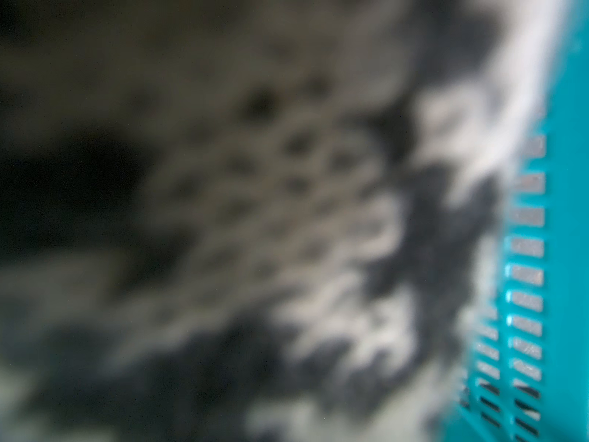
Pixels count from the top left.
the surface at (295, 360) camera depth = 2.2 cm
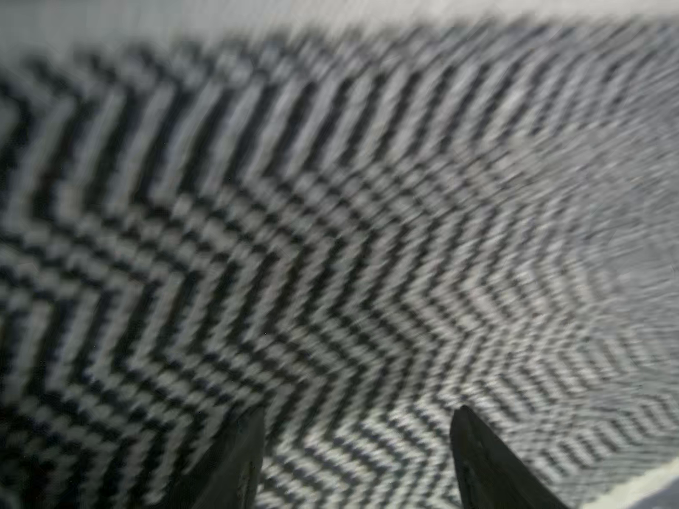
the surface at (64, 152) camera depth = 7.9 cm
